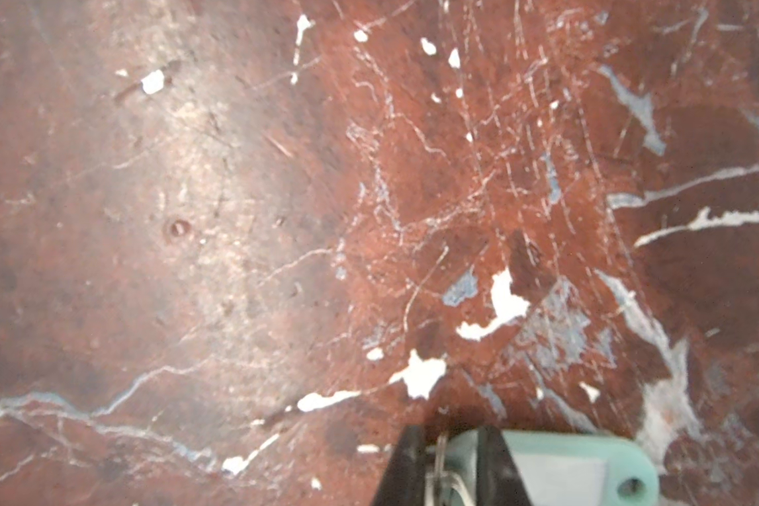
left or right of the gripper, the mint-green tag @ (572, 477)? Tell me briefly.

right

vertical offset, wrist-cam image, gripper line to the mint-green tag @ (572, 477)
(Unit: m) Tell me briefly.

0.011 m down relative to the gripper axis.

